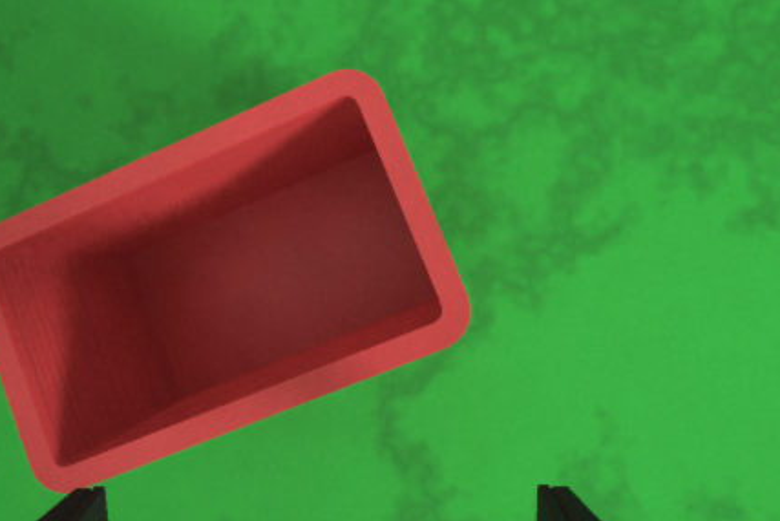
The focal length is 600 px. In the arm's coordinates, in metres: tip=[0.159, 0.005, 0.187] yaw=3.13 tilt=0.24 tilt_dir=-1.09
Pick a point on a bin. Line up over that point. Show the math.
Bin: pixel (214, 284)
Spot straight below the gripper: (376, 392)
Error right in the image ~ -0.058 m
Error up in the image ~ 0.039 m
Image right, in the arm's axes = (cos(yaw), sin(yaw)) = (cos(3.13), sin(3.13)) = (-1.000, 0.012)
Image up, in the arm's axes = (-sin(yaw), cos(yaw)) = (-0.012, -1.000)
Move = error right * image right + error up * image up = -0.058 * (-1.000, 0.012) + 0.039 * (-0.012, -1.000) = (0.058, -0.040) m
New position = tip + move = (0.159, 0.005) + (0.058, -0.040) = (0.217, -0.035) m
Distance to move = sqrt(0.058**2 + (-0.040)**2) = 0.070 m
Already lined up (within 0.02 m)? 0.070 >= 0.02, so no
